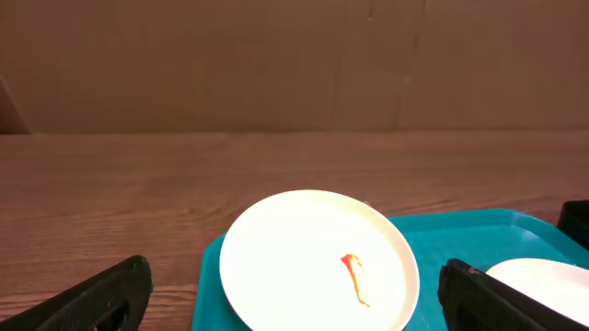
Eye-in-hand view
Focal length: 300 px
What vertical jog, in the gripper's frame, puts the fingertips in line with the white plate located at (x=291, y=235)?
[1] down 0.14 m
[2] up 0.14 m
[1] down 0.14 m
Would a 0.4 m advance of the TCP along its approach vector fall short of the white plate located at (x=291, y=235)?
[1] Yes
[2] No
[2] No
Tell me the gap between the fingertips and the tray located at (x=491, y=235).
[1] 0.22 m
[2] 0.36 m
[2] 0.36 m
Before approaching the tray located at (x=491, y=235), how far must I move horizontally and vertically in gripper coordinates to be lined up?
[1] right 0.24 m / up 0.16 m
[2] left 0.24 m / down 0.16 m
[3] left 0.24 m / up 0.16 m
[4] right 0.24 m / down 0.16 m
[4] right 0.24 m / down 0.16 m
